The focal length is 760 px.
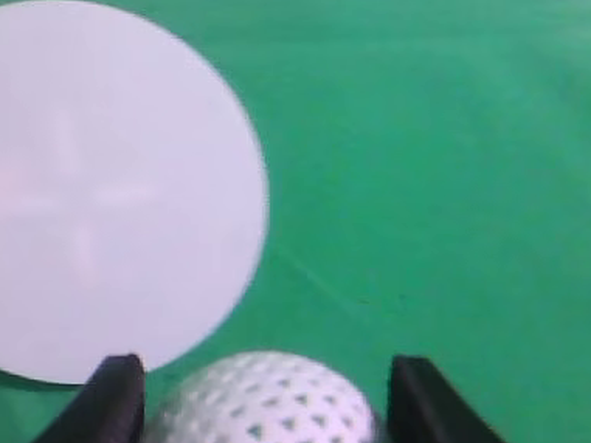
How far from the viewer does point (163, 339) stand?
245 millimetres

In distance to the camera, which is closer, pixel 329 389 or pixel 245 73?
pixel 329 389

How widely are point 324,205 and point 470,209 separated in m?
0.046

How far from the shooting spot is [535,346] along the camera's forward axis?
249mm

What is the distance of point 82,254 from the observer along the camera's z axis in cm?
23.9

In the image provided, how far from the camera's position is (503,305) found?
248 millimetres

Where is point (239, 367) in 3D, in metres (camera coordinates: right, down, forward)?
(-0.008, 0.022, 0.113)

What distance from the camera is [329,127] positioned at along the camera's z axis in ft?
0.795

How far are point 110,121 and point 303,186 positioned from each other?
0.209 ft

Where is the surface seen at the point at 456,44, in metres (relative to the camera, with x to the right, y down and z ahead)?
(0.050, -0.055, 0.240)

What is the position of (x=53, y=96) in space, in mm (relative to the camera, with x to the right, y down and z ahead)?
(-74, -38, 231)

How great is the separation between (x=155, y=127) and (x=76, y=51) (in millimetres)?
33

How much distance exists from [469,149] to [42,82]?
13.4 cm

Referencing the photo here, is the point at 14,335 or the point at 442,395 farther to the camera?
the point at 14,335

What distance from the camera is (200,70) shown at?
0.767 ft

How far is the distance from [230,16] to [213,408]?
0.161m

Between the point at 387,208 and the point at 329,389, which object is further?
the point at 387,208

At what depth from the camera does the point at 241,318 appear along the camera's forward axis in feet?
0.815

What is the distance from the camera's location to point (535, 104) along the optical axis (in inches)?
9.51

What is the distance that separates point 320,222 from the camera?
245 mm

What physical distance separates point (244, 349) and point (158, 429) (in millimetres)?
143
